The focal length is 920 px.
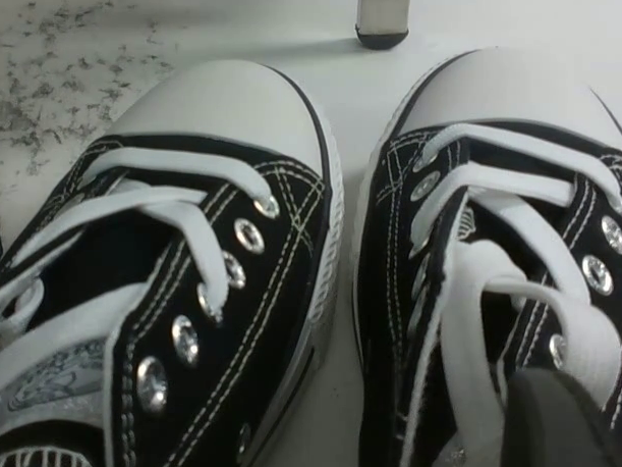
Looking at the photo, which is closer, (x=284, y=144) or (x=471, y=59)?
(x=284, y=144)

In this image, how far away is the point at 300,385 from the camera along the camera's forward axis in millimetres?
264

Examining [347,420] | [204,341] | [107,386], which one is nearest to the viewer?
[107,386]

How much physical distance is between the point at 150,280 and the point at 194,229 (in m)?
0.022

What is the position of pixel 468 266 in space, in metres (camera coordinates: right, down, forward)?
(0.030, 0.006, 0.180)

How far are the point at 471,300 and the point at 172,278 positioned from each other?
0.061 meters

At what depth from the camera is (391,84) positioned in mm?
382

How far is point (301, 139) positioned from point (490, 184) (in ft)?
0.244

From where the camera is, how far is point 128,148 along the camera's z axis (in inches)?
9.72

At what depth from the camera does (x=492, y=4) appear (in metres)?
0.428

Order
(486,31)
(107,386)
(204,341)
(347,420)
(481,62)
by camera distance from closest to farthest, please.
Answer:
(107,386)
(204,341)
(347,420)
(481,62)
(486,31)

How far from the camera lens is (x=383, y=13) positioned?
39.1 centimetres

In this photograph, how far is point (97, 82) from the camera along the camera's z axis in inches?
14.85

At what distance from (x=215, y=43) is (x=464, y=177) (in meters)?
0.214

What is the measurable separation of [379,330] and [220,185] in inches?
2.12

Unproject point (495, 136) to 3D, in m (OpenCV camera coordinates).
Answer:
(0.050, -0.026, 0.252)

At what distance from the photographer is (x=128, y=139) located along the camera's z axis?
0.839 ft

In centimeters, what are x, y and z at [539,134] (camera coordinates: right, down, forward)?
(6.3, -2.8, 25.9)

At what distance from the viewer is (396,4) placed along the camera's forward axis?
0.387 metres

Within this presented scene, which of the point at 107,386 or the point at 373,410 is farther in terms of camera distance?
the point at 373,410

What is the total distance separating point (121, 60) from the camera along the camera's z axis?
0.389 meters

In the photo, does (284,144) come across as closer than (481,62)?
Yes

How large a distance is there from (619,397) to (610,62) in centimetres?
22.8
